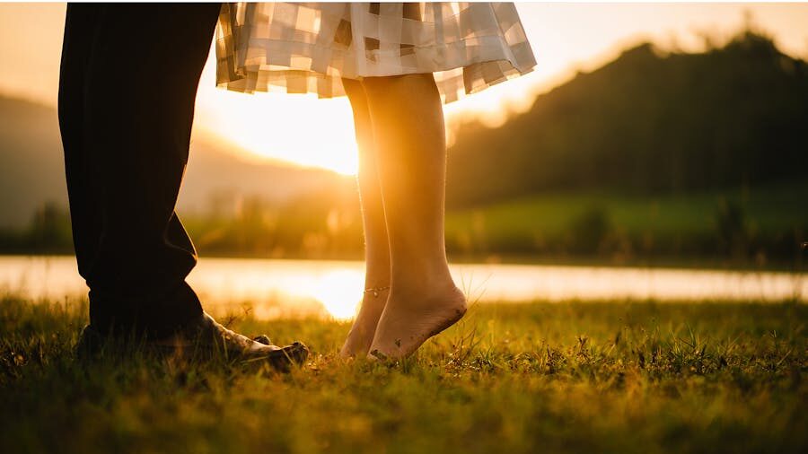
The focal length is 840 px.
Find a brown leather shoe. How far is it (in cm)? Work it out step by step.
Pixel: (204, 344)
Endpoints: (80, 339), (308, 350)
Apparent span = √((308 − 80)² + (350 − 339)²) = 228 px
Actual span ≈ 29.0 cm
Distance from the camera = focal length × actual span / apparent span = 840 × 29.0 / 228 = 106.8 cm
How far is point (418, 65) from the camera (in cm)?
108.3
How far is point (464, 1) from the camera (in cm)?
110.9
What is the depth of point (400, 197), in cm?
110.4
